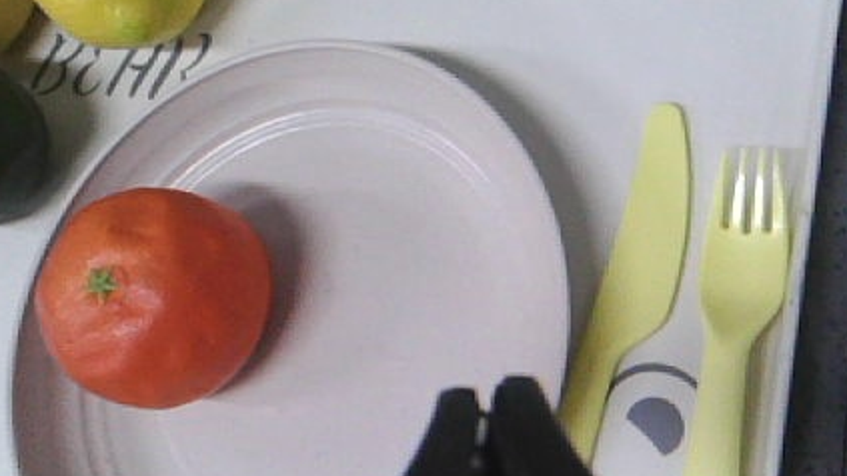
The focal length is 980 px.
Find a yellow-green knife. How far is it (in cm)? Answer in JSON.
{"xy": [643, 271], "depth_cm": 29.7}
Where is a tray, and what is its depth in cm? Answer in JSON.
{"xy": [591, 7], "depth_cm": 33.4}
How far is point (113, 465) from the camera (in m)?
0.335
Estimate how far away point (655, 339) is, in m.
0.292
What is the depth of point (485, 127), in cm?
32.5
